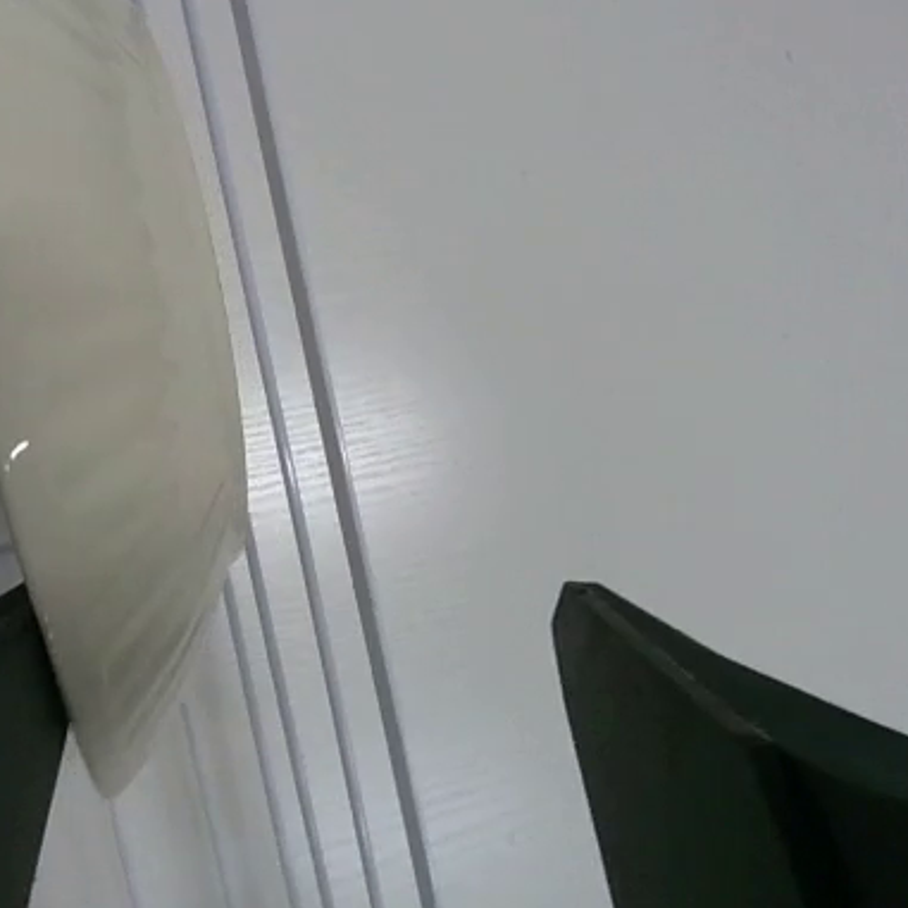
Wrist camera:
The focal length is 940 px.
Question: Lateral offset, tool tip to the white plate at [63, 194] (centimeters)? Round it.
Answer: Relative to the jaws, the side-to-side position of the white plate at [63, 194] is 3 cm to the left.

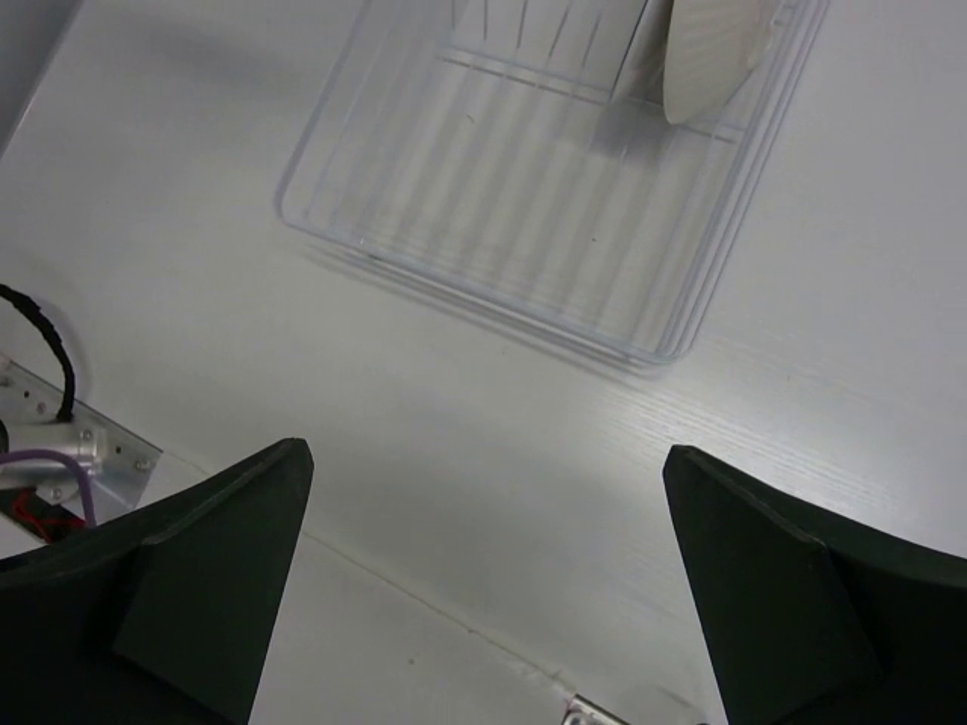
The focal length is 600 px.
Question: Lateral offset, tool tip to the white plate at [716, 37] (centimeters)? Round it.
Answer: Relative to the jaws, the side-to-side position of the white plate at [716, 37] is 14 cm to the right.

